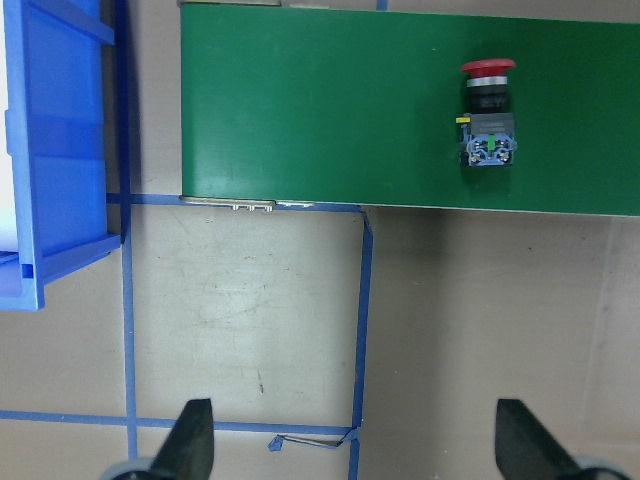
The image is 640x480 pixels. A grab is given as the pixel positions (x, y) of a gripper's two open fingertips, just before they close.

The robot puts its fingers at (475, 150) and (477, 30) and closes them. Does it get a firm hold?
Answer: No

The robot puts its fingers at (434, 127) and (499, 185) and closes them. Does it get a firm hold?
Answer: No

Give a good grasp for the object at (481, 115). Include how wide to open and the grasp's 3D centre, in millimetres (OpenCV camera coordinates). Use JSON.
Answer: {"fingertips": [[444, 127], [519, 127]], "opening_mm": 59, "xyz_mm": [125, -90, 365]}

